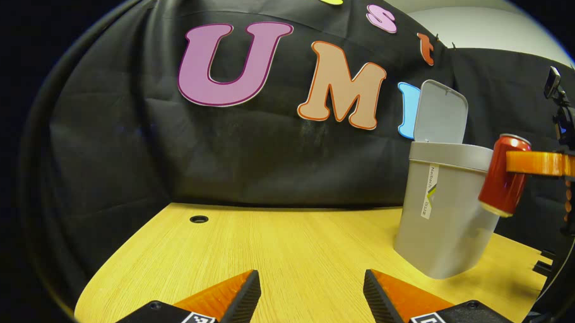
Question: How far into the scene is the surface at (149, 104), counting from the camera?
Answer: 44.5 centimetres

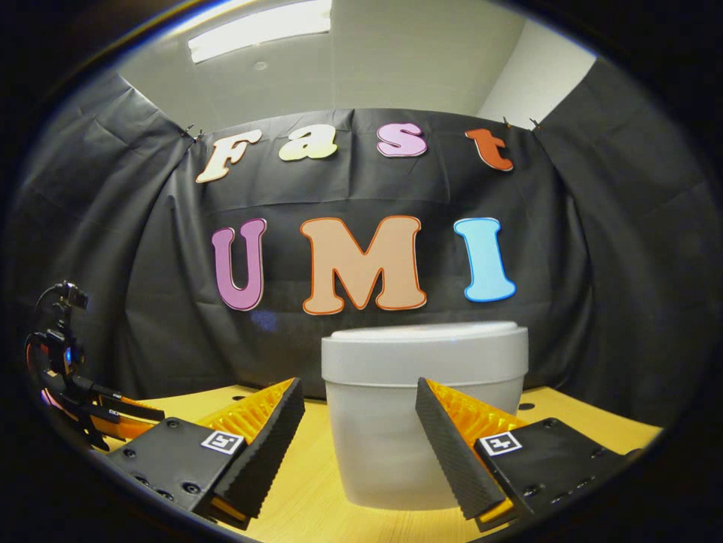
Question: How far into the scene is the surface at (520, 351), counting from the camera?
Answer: 16.3 centimetres

